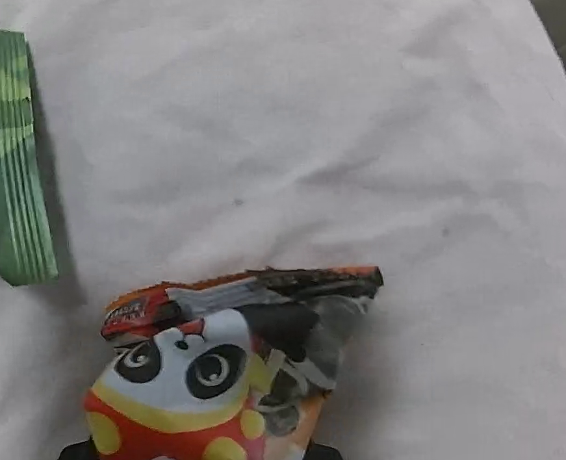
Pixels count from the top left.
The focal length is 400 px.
How far do you reckon the spot at pixel [361, 273] is from the spot at pixel [49, 314]? (in centimetres)
Answer:
about 9.2 cm
depth from camera for the spot at pixel [49, 314]
(in centimetres)
Answer:
about 10.6 cm
The spot at pixel [89, 442] and the spot at pixel [251, 43]: distance? (in centimetres)
Answer:
about 12.1 cm
Determine the distance from the spot at pixel [381, 382] to the spot at pixel [40, 329]. (in centimetres)
Answer:
about 10.9 cm
For this image, is the spot at pixel [89, 442] less than 20 cm away from the camera? Reply YES or NO.
Answer:
YES
Depth of the spot at pixel [381, 382] from the viewer? (in centimetres)
Answer:
about 11.6 cm
How far back from the lens is the spot at pixel [40, 329]? (in centimetres)
Answer:
about 10.5 cm
